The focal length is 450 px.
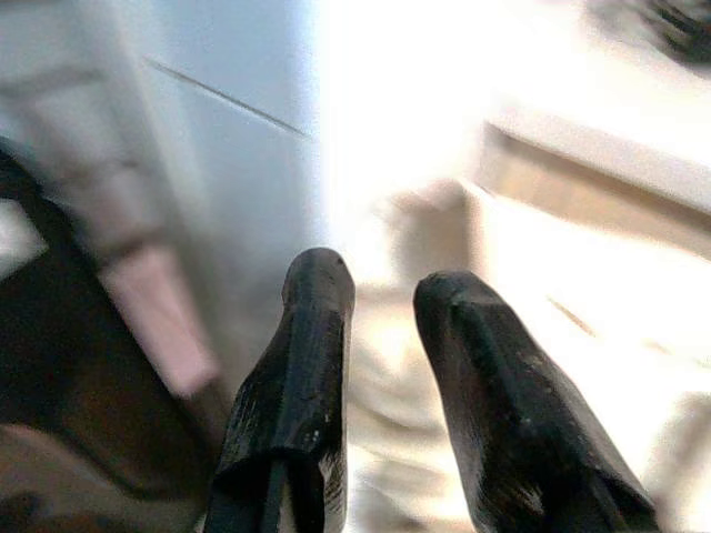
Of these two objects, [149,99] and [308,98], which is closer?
[308,98]

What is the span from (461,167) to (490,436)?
33.2 centimetres

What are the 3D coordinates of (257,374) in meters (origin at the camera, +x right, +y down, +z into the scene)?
(-0.014, 0.016, 0.065)

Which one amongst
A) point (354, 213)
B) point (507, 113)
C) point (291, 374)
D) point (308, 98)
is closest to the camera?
point (291, 374)

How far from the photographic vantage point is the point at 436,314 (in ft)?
0.295

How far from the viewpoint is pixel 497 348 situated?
2.66 inches

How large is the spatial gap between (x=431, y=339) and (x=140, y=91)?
25.4cm

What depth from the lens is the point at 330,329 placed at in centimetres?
7.1

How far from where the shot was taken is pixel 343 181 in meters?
0.240

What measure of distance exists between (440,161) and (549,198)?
0.386 ft

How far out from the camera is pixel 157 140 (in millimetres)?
288

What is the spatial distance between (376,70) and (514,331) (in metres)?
0.174

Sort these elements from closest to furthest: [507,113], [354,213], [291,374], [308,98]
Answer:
[291,374], [308,98], [354,213], [507,113]

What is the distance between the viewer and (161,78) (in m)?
0.247

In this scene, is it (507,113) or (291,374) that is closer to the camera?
(291,374)

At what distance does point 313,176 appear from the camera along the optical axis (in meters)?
0.220

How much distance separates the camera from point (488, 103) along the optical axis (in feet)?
1.149

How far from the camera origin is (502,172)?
1.317ft

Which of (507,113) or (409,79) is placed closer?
(409,79)

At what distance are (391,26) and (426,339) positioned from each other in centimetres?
16.3

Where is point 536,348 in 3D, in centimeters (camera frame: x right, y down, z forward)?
(2.8, 1.3, 7.0)

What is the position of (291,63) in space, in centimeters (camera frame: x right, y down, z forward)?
(-2.5, -7.8, 17.7)

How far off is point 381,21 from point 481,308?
0.545 feet
